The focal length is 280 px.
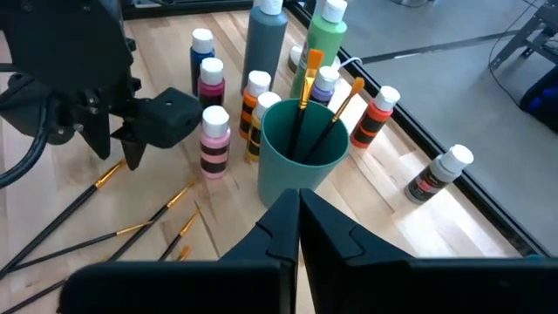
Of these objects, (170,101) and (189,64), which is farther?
(189,64)

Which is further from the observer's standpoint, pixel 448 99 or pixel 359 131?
pixel 448 99

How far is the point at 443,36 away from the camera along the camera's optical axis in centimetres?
267.6

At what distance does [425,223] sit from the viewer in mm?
379

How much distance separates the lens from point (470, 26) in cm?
292.8

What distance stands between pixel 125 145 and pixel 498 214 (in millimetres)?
489

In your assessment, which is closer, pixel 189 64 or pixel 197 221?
pixel 197 221

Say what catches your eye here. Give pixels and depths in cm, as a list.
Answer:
- teal cup (301, 149): 32.5 cm

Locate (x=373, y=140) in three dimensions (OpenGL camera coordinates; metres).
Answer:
(0.154, 0.021, -0.454)

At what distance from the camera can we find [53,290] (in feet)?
0.84

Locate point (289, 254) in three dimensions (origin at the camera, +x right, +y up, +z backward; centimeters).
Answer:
(0.3, -2.1, -6.0)

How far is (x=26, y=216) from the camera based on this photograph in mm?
289

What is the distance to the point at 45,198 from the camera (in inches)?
11.95

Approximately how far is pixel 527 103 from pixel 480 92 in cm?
36.3

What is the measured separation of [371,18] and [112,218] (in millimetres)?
2845

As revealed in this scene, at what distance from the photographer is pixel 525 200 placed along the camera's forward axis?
1.64 metres

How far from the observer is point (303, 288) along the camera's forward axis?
30.0cm

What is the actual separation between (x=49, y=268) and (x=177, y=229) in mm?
118
